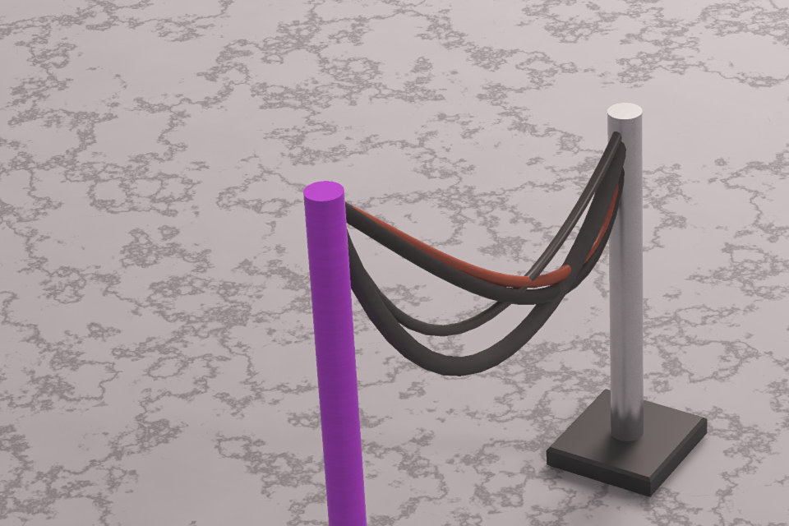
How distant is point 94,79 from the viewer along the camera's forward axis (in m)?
2.259

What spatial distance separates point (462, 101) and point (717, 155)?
0.717 ft

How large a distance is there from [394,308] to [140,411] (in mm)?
430

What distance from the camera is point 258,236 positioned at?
202.8cm

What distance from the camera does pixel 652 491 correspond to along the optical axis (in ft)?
5.657

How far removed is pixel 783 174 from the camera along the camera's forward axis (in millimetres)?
2068

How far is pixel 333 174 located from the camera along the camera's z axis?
210.2 cm

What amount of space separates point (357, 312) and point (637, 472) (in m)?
0.288

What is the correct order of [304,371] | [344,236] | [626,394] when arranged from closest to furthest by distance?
1. [344,236]
2. [626,394]
3. [304,371]

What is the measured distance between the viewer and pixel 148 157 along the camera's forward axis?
7.021ft

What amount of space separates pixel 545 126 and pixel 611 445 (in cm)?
45.7

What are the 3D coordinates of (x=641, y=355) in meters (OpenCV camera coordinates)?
(0.154, 0.058, 1.727)

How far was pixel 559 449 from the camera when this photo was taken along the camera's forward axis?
1.750 metres

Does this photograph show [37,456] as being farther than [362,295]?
Yes

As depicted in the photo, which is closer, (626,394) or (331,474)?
(331,474)

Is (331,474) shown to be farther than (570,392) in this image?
No

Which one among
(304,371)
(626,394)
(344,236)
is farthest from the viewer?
(304,371)

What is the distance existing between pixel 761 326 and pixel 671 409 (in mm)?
139

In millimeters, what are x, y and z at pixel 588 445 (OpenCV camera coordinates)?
(123, 116, 1752)

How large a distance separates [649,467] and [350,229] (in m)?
0.387

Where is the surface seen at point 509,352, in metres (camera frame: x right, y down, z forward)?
(0.066, 0.051, 1.576)

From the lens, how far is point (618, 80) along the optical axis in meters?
2.210

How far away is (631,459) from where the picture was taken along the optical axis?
5.701 ft
